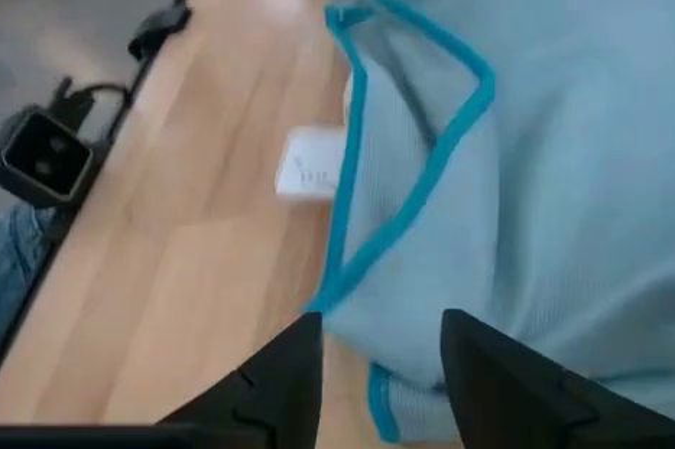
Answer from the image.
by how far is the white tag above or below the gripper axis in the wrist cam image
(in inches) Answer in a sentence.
Nudge it 1.0 inches up.
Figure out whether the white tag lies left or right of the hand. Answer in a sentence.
The answer is left.
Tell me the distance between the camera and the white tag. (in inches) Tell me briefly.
Approximately 8.6 inches.
